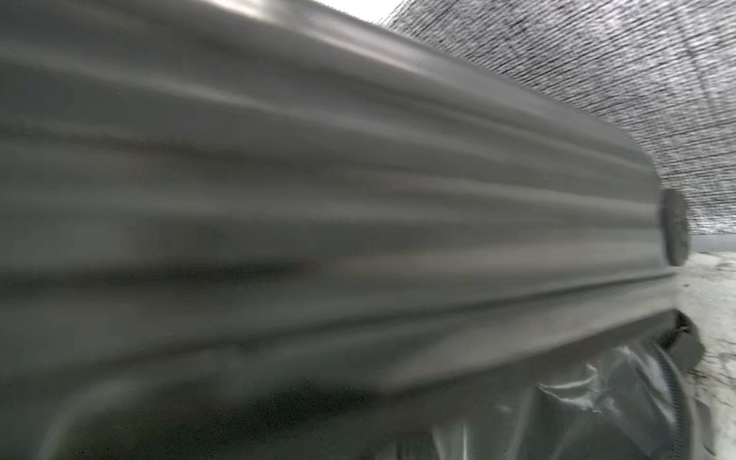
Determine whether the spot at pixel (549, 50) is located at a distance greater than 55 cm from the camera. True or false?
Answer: false
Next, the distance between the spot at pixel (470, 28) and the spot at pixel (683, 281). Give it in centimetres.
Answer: 30.1 cm
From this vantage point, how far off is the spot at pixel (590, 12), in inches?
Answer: 8.7 in
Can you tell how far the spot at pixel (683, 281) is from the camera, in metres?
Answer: 0.293 m
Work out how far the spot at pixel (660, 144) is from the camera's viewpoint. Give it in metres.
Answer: 0.268 m
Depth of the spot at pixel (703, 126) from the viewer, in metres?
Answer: 0.239 m
